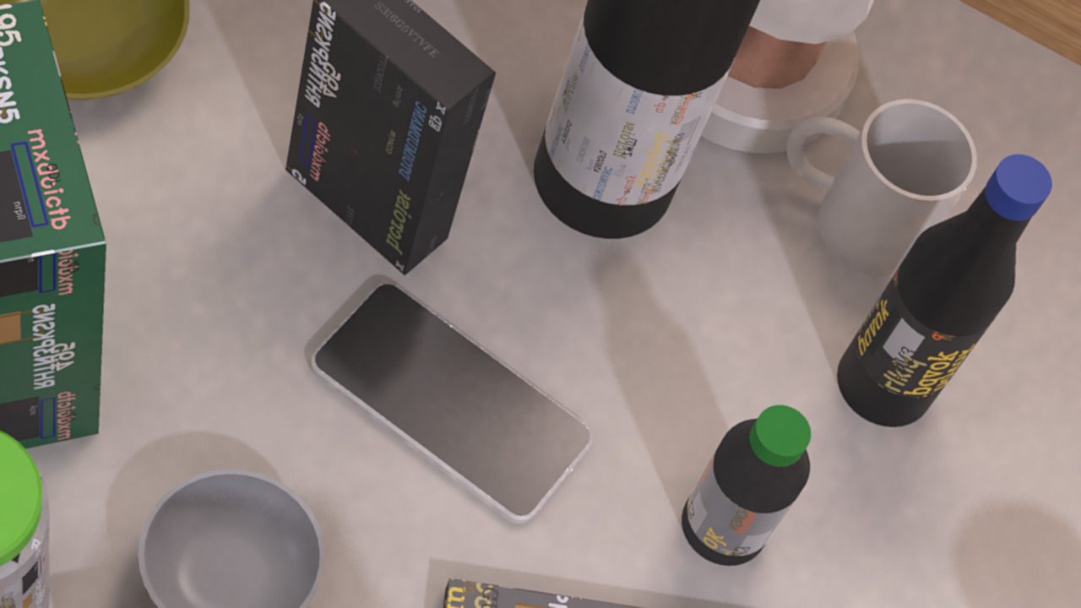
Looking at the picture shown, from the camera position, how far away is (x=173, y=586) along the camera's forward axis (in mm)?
1232

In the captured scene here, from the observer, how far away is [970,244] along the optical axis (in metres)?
1.222

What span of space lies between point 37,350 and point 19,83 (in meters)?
0.137

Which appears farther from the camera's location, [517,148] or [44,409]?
[517,148]

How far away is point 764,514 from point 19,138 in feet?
1.443

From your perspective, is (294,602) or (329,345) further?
(329,345)

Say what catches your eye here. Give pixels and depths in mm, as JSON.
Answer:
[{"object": "bowl", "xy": [231, 545], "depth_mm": 1252}, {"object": "phone", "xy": [452, 402], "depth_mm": 1314}]

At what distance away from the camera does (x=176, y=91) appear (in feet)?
4.566

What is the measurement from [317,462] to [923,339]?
0.344 m

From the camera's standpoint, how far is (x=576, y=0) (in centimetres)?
148.1

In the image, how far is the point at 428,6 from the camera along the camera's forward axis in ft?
4.780

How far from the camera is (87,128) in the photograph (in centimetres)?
136.8

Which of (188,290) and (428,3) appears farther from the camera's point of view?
(428,3)

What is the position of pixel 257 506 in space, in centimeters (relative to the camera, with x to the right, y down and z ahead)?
(-15.4, 11.0, 125.8)

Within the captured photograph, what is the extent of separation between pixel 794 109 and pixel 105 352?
0.447 meters

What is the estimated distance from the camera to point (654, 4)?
47.28 inches

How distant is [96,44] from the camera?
1393 mm

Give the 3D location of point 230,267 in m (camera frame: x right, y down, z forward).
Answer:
(-0.180, -0.021, 1.340)
